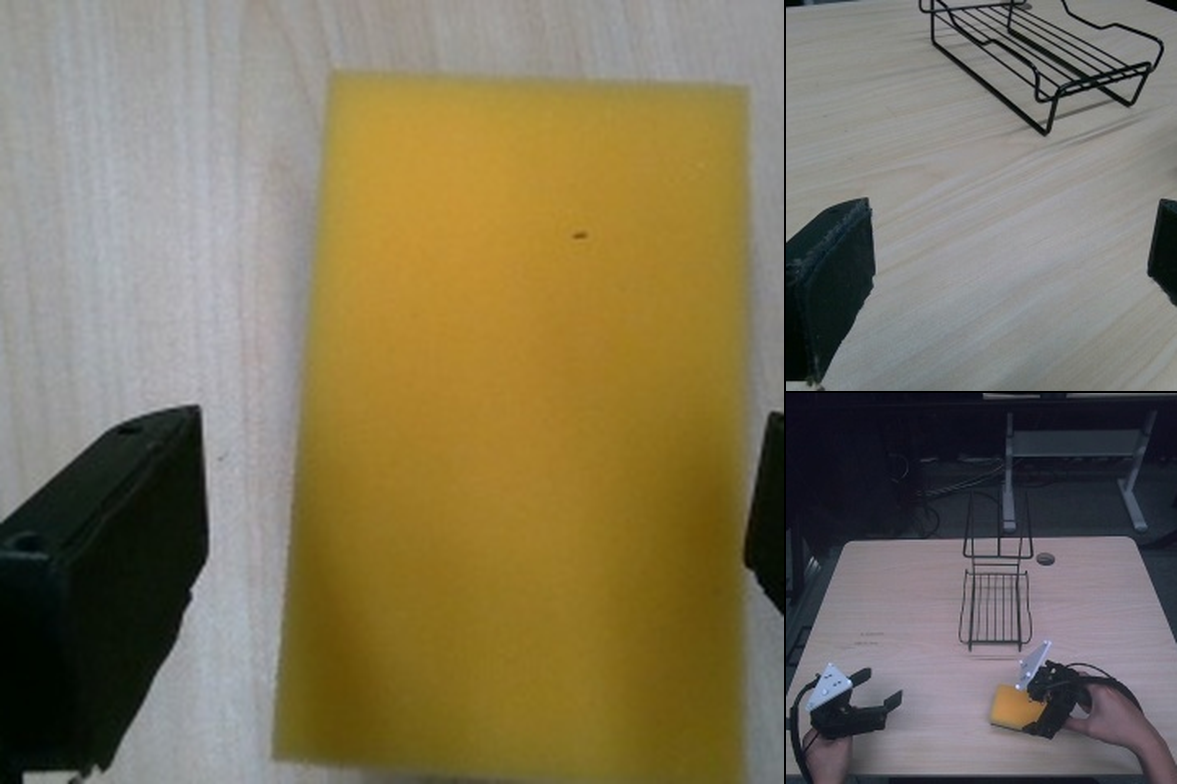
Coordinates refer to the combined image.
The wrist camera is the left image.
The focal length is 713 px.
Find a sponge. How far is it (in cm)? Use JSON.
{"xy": [524, 419], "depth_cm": 10.9}
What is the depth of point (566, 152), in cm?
11.4
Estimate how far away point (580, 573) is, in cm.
10.6
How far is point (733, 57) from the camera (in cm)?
15.1
